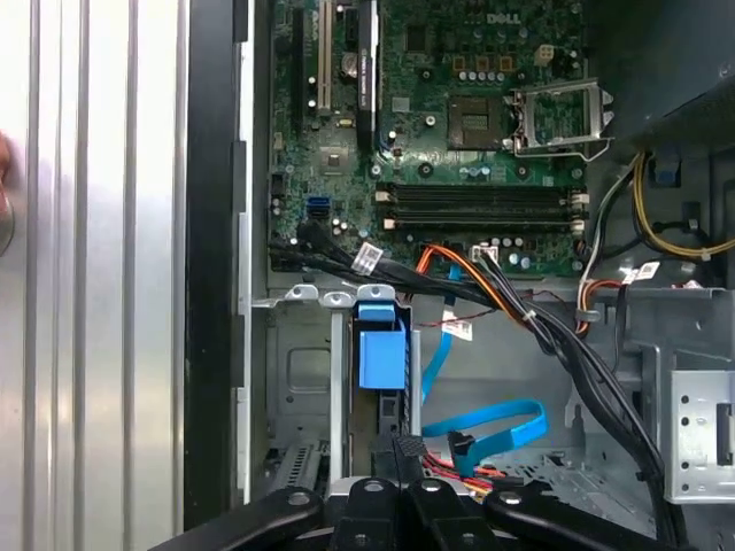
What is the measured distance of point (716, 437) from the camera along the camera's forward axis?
0.674 feet

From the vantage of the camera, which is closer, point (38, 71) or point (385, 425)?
point (385, 425)

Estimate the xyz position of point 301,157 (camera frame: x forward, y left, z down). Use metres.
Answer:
(0.351, 0.049, -0.095)

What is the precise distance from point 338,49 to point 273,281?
0.187 m

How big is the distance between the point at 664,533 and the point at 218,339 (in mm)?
238

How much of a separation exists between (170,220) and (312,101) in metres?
0.150

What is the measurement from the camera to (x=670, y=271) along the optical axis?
354mm

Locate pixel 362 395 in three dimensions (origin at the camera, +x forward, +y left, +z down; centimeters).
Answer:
(21.4, 0.1, 5.4)

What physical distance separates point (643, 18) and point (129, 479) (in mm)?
504

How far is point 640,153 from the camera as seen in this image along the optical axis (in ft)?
1.122

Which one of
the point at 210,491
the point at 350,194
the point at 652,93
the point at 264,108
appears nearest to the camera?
the point at 210,491

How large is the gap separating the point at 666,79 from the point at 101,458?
1.590ft

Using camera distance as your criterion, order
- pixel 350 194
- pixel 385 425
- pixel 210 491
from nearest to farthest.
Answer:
pixel 210 491
pixel 385 425
pixel 350 194

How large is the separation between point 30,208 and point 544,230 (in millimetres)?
411

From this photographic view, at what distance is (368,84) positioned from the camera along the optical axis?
28.2 cm

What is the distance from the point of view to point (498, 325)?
0.370 meters

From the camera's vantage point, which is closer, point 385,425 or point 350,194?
point 385,425

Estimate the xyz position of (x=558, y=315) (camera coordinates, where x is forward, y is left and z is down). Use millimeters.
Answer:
(357, -152, 27)

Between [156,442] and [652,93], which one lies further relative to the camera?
[156,442]

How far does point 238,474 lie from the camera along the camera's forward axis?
197 millimetres

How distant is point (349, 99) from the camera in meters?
0.351

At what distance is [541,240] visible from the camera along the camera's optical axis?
35.0 cm

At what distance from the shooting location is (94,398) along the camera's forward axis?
0.366 meters
